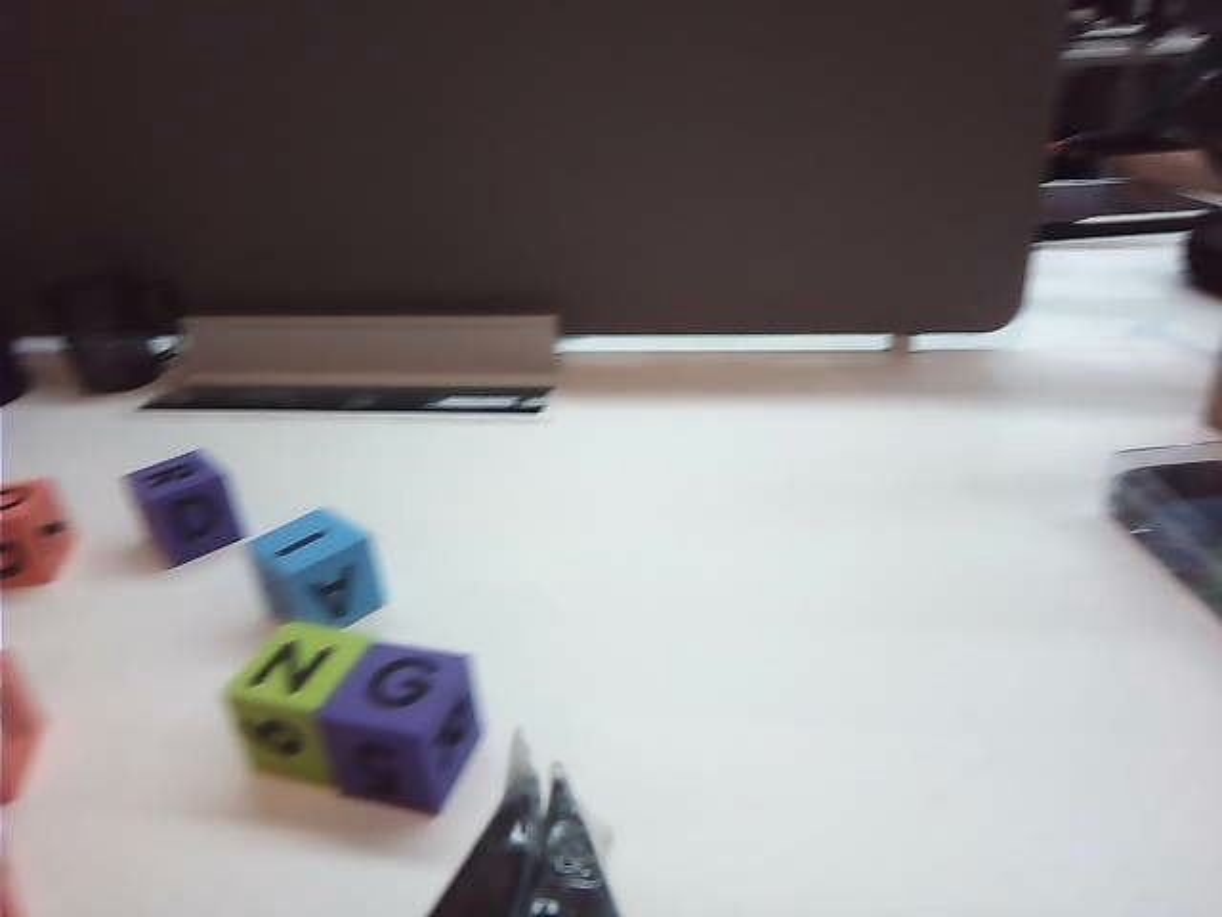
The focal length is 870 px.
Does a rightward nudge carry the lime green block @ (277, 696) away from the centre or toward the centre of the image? Toward the centre
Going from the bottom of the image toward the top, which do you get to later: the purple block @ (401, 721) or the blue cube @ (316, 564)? The blue cube
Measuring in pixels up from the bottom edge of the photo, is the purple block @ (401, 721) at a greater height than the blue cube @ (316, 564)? No
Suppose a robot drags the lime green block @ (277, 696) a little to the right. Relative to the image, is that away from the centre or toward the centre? Toward the centre
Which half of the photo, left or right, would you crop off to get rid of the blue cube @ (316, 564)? Left
